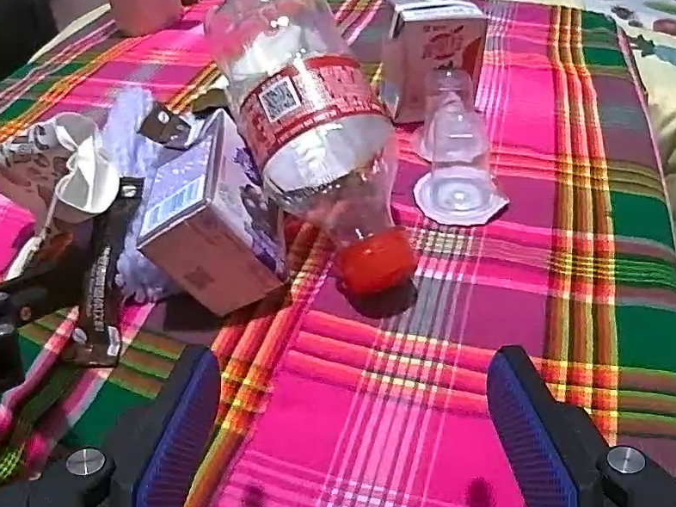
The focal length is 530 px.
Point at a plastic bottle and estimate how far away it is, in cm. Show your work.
Location: (310, 118)
Endpoints: (254, 157), (377, 100)
Size in the image = √((377 − 254)² + (157 − 100)²) = 136 px
Actual size ≈ 5.4 cm
Depth = focal length × actual size ÷ size in the image = 530 × 5.4 ÷ 136 = 21.0 cm
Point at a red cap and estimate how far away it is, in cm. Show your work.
Location: (372, 265)
Endpoints: (340, 278), (411, 249)
Size in the image = √((411 − 340)² + (278 − 249)²) = 77 px
Actual size ≈ 3.0 cm
Depth = focal length × actual size ÷ size in the image = 530 × 3.0 ÷ 77 = 20.6 cm
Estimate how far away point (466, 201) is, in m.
0.256
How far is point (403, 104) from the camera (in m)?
0.303
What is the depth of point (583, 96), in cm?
33.2
